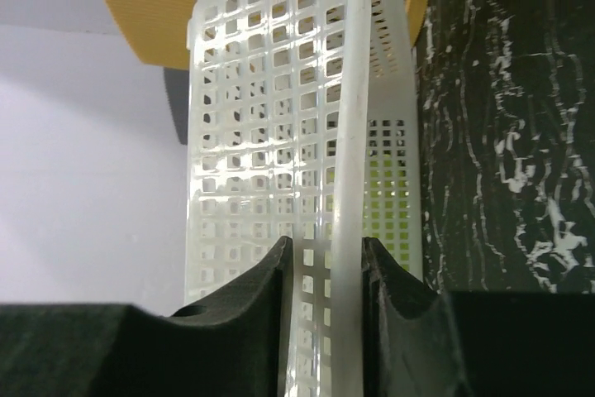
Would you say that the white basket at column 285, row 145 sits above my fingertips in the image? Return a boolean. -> true
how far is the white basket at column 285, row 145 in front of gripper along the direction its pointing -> approximately 1.2in
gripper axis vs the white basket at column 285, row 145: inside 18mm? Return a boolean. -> false
